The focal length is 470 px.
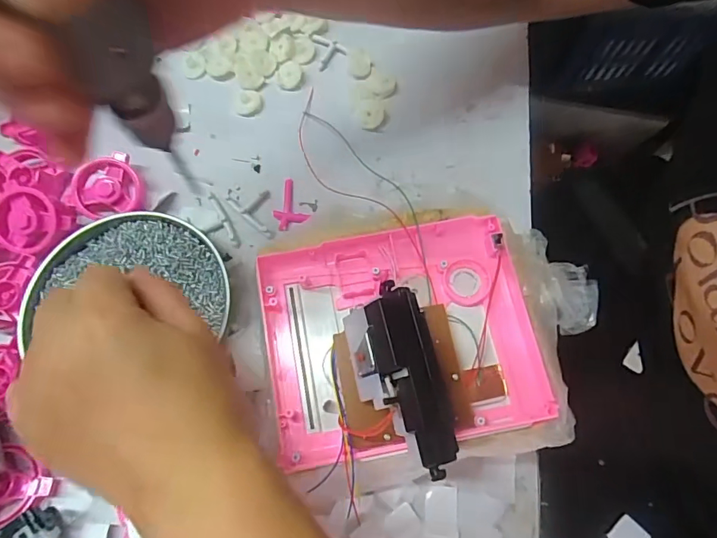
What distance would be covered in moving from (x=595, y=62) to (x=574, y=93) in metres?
0.074

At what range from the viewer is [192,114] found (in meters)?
0.384

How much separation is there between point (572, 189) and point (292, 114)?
28.6cm

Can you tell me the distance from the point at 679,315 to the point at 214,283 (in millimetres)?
290

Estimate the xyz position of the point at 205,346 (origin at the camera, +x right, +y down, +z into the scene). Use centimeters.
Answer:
(-7.0, 3.6, 21.4)

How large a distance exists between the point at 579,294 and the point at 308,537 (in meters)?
0.227

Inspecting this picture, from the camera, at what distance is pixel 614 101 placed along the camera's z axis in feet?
3.135

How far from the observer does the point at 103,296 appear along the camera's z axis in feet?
0.672

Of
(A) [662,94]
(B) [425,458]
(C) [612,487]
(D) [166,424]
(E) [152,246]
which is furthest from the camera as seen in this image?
(A) [662,94]

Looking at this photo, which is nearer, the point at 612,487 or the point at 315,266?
the point at 315,266

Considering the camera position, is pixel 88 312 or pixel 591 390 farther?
pixel 591 390

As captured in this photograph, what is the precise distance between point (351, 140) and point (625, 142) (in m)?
0.872

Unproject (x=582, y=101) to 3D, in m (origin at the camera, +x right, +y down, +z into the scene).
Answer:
(0.462, -0.346, 0.961)

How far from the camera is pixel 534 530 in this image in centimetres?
29.3

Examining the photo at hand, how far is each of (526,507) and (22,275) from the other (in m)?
0.376

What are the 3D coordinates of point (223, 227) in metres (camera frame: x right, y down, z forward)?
(-0.102, -0.031, 0.352)

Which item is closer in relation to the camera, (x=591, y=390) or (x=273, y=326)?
(x=273, y=326)

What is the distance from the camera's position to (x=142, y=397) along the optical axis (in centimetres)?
18.8

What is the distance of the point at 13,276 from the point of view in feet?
1.077

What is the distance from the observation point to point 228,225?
0.352m

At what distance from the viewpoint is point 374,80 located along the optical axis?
0.393 meters

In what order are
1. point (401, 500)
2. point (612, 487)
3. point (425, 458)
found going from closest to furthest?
point (425, 458)
point (401, 500)
point (612, 487)

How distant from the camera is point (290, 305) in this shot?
1.004 ft
